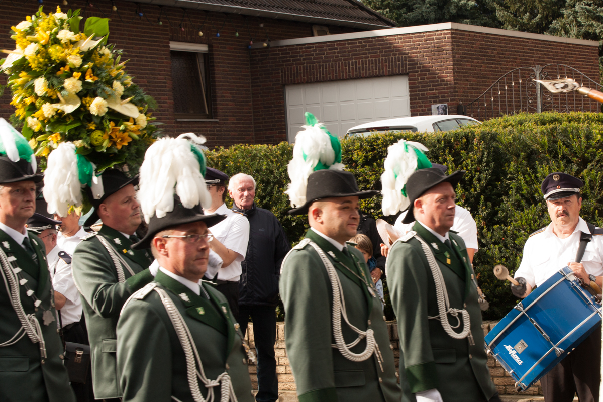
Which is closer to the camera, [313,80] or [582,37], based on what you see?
[313,80]

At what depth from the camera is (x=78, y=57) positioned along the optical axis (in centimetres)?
407

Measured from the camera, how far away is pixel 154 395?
2.75 m

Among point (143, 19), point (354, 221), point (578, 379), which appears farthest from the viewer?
point (143, 19)

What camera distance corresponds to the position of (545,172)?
22.3 ft

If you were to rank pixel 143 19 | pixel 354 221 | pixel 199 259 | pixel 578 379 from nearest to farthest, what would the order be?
1. pixel 199 259
2. pixel 354 221
3. pixel 578 379
4. pixel 143 19

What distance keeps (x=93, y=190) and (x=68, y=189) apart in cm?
18

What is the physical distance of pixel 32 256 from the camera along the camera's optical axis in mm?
4074

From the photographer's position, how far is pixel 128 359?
2795mm

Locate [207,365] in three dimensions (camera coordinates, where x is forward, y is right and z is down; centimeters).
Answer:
(293, -41, 72)

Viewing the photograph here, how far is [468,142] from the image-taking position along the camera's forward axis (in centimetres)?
725

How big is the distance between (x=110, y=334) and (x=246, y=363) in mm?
1085

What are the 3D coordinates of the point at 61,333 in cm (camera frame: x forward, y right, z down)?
(491, -177, 98)

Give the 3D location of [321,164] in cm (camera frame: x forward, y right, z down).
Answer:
(385, 11, -21)

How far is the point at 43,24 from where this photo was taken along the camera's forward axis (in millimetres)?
4195

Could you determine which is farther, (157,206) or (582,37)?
(582,37)

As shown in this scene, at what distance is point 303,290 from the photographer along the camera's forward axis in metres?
3.40

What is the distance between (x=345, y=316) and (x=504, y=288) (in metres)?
3.78

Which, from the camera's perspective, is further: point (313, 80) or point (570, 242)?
point (313, 80)

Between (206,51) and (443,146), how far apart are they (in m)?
9.81

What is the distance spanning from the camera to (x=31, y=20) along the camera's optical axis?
4395 millimetres

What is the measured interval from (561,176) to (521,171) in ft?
5.15

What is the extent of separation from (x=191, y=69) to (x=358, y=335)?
13.1m
